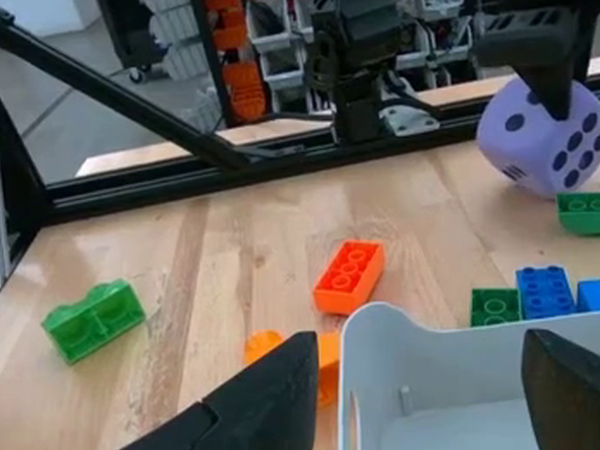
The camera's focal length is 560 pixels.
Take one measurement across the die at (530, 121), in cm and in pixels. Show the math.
Real size ≈ 10.5 cm
Edges: (494, 97), (597, 166)
Size in pixels = √((597 - 494)² + (166 - 97)²) = 124 px
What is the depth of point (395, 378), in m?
0.30
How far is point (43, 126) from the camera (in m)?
3.41
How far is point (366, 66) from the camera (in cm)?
55.7
